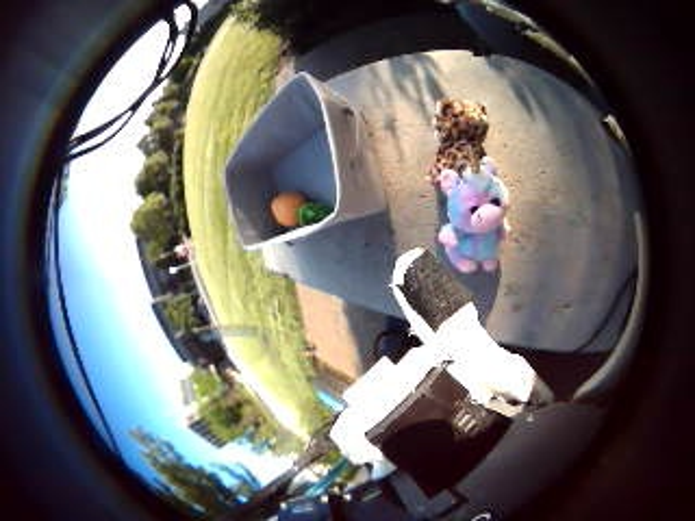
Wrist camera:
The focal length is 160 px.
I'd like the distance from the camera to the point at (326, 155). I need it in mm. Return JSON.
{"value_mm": 333}
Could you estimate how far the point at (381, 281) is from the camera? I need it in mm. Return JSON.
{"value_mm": 379}
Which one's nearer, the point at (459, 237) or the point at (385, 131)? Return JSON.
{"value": "point at (459, 237)"}
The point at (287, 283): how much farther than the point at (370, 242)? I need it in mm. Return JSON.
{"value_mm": 1311}
